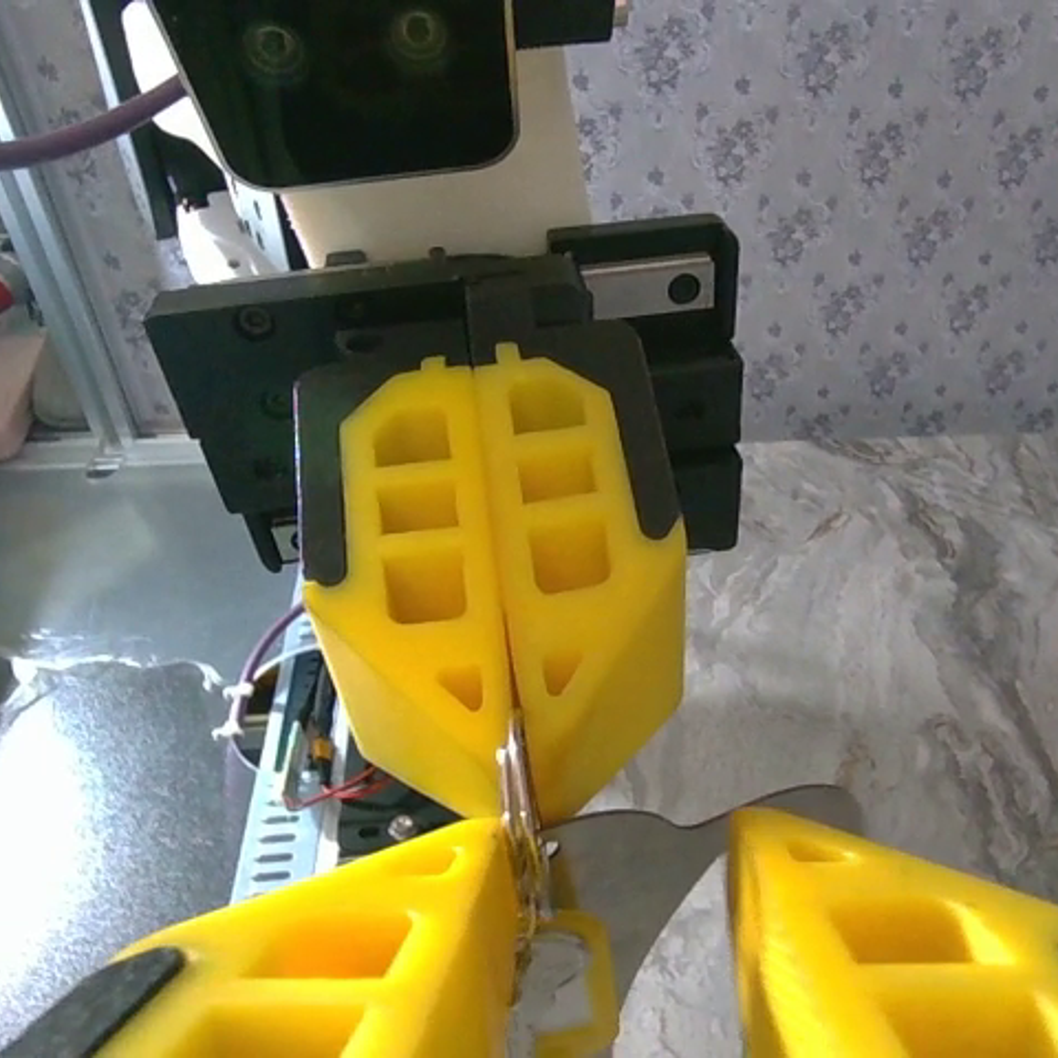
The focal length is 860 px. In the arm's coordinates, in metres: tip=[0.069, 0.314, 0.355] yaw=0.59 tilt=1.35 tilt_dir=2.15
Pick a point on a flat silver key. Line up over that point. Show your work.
Flat silver key: at (644, 849)
Spot straight below the gripper: (615, 943)
Offset right in the picture ≈ 0.004 m
Offset up in the picture ≈ 0.013 m
Picture right, in the arm's axes = (cos(yaw), sin(yaw)) = (cos(0.59), sin(0.59)) = (0.831, 0.556)
Picture up, in the arm's axes = (-sin(yaw), cos(yaw)) = (-0.556, 0.831)
Move = offset right × picture right + offset up × picture up = 0.004 × (0.831, 0.556) + 0.013 × (-0.556, 0.831) = (-0.004, 0.013) m
Target = tip + move = (0.069, 0.314) + (-0.004, 0.013) = (0.065, 0.327) m
Distance to move = √((-0.004)² + 0.013²) = 0.014 m
Already lined up (within 0.02 m)? 0.014 < 0.02, so yes
